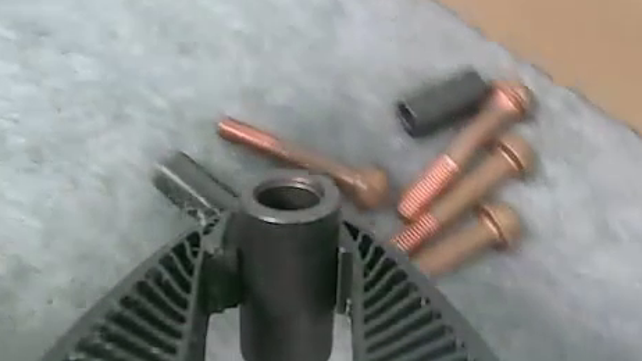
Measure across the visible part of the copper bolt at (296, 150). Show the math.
Real size ≈ 7.2 cm
Opposite edges: (231, 118), (385, 195)
Size in the image = √((385 - 231)² + (195 - 118)²) = 172 px
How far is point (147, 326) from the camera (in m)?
0.095
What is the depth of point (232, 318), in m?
0.228
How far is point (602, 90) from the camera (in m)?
0.247
